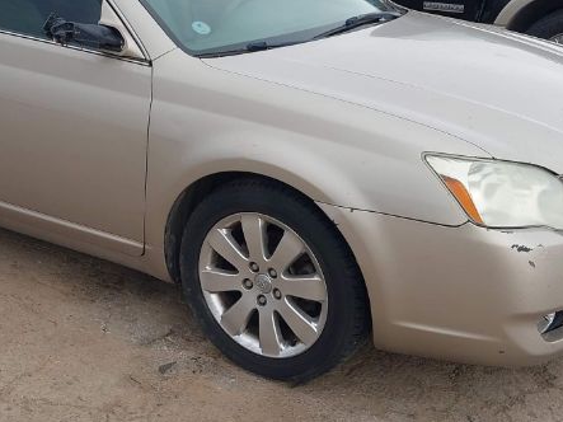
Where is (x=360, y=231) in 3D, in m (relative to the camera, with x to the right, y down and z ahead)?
(0.24, 0.06, 2.99)

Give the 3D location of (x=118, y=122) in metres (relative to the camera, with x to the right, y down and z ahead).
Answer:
(-0.60, -0.33, 3.50)

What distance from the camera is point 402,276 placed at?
2988 mm

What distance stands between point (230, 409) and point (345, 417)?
379mm

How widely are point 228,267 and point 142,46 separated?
87cm

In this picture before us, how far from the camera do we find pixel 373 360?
3585 millimetres

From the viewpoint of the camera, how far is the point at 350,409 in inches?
128

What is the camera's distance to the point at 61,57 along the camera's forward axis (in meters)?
3.66

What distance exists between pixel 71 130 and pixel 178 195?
0.55m

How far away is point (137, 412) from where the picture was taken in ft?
10.5

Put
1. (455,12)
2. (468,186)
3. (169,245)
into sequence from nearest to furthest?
(468,186) → (169,245) → (455,12)

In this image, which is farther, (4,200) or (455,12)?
(455,12)

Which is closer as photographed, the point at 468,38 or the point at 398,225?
the point at 398,225

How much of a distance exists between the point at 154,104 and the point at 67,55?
0.49m

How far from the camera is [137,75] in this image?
3.47m

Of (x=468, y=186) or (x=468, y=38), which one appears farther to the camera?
(x=468, y=38)

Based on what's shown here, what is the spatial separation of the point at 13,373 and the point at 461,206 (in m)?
1.70

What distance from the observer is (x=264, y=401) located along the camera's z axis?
328 cm

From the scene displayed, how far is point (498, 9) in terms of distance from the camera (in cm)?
624

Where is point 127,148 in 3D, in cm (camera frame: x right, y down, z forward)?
(-57, -23, 349)

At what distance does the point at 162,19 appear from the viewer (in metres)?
3.58

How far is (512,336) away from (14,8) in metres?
2.35

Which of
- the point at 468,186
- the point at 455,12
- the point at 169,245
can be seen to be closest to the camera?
the point at 468,186
